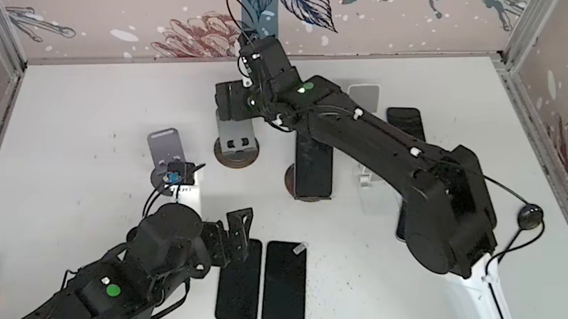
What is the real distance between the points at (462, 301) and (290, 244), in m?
0.359
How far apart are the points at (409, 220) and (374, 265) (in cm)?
35.0
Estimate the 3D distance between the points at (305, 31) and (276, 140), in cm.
30.6
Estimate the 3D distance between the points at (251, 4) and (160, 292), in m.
0.726
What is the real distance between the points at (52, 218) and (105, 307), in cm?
47.0
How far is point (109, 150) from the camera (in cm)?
108.3
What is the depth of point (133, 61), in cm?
127.1
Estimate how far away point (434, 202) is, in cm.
56.1
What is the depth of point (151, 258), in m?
0.575
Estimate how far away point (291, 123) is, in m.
0.720
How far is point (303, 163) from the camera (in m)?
0.949
